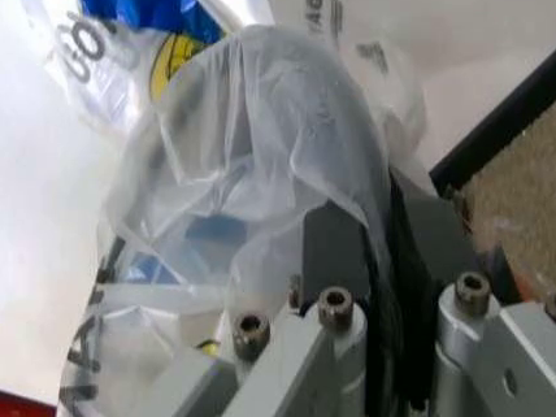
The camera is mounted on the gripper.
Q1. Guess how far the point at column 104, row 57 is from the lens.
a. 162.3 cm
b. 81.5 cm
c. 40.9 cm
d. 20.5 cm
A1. c

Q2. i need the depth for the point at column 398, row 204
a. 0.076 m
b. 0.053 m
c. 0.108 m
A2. c

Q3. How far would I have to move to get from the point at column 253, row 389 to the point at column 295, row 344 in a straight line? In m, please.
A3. 0.009 m

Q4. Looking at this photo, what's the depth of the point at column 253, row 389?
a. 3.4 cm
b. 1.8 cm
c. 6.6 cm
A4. c

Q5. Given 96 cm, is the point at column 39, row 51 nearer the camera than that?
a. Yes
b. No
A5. a

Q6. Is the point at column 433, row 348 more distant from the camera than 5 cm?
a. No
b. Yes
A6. b

